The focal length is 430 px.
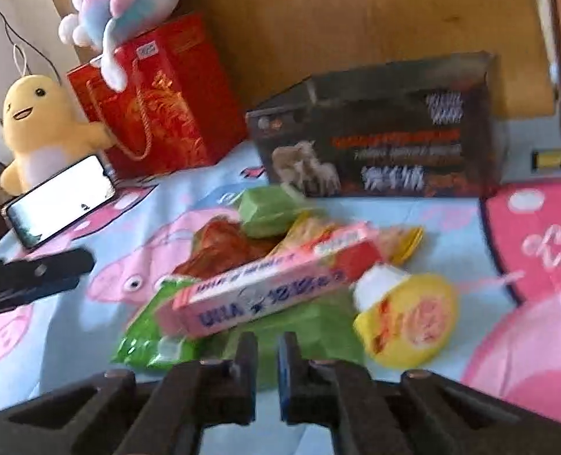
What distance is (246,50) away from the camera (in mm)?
528

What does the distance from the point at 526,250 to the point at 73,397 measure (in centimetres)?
21.7

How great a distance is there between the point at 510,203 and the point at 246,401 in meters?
0.23

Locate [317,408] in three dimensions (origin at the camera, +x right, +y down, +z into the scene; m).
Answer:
(0.008, 0.038, 0.085)

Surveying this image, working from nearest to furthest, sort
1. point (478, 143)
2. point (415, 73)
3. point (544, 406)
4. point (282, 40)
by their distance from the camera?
point (544, 406) → point (478, 143) → point (415, 73) → point (282, 40)

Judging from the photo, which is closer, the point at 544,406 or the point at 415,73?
the point at 544,406

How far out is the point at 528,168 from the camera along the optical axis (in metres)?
0.28

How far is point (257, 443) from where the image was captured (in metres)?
0.17

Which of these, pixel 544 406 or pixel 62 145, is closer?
pixel 544 406

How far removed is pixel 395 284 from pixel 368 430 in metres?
0.12

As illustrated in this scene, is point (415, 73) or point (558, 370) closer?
point (558, 370)

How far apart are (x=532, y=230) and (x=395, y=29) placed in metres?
0.28

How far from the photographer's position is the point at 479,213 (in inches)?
9.90

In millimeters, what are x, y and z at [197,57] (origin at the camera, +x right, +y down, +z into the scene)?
(-105, -218, 518)

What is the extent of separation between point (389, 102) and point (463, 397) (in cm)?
22.7

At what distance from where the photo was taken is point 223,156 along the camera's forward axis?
555 millimetres

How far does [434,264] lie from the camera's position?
0.23m

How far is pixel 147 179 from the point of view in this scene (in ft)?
1.92

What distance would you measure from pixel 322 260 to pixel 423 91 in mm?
130

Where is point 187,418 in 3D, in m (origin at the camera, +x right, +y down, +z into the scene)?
(-0.016, 0.034, 0.070)

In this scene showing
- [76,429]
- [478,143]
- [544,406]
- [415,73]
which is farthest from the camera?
[415,73]

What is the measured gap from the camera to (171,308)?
203 millimetres

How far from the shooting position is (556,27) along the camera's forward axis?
0.31m
